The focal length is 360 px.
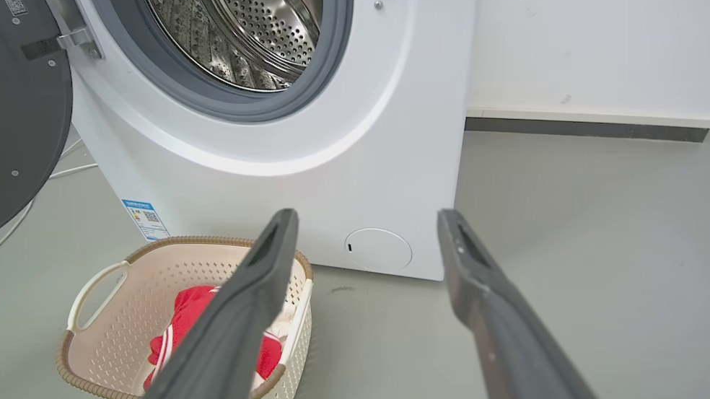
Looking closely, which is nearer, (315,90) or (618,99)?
(315,90)

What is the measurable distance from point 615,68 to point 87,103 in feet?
3.629

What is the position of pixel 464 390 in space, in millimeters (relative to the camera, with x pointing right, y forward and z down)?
(156, 499, 272)

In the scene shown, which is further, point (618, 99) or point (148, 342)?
point (618, 99)

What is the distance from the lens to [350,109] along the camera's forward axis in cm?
45.4

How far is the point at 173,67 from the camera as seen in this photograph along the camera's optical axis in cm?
51.4

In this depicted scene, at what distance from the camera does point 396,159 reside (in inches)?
18.37

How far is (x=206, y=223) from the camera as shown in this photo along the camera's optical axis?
25.62 inches

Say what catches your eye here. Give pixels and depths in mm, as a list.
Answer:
- dark baseboard (587,128): 950 mm
- washing machine (407,123): 427 mm

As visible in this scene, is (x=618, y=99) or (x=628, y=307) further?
(x=618, y=99)

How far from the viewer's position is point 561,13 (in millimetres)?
805

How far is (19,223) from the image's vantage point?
34.90 inches

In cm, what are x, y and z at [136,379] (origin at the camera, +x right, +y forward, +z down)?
(-31.7, 51.2, 26.1)

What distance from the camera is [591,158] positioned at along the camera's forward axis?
0.892 meters

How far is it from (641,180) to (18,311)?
135.9 cm

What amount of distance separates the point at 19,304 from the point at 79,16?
58.5 cm

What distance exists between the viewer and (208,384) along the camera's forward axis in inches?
2.44
